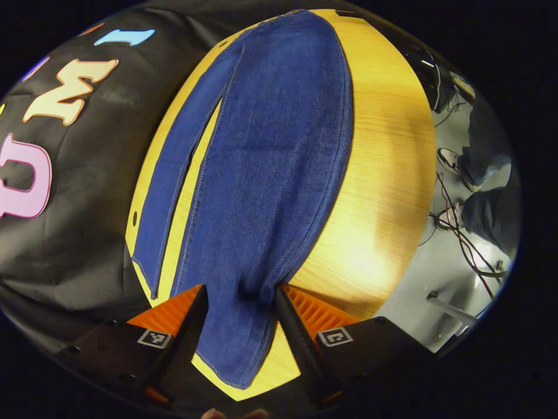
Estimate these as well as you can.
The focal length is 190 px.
Operator: Report the depth value at the light wooden table at <387, 174>.
Robot: Roughly 10.6 cm.
Operator: Report the depth value at the surface at <260, 229>.
Robot: Roughly 15.4 cm.
Operator: Report the depth value at the surface at <105, 157>.
Robot: Roughly 38.7 cm.
